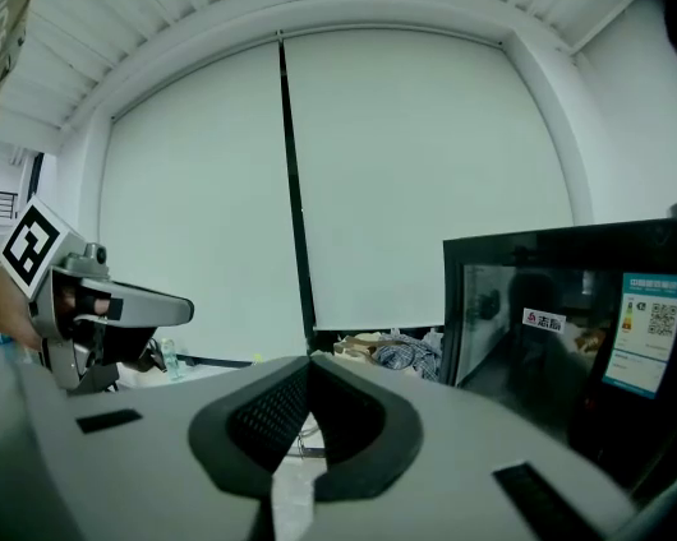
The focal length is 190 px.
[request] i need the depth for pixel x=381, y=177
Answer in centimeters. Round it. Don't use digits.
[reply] eighty-eight centimetres
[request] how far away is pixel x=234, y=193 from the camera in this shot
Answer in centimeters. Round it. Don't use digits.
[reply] eighty-five centimetres
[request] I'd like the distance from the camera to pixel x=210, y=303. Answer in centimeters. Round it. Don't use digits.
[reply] ninety-one centimetres
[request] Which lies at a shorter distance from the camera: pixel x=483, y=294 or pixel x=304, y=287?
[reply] pixel x=483, y=294
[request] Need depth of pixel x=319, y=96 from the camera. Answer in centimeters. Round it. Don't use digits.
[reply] eighty-three centimetres
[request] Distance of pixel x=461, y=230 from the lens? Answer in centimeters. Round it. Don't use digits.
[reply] eighty-eight centimetres
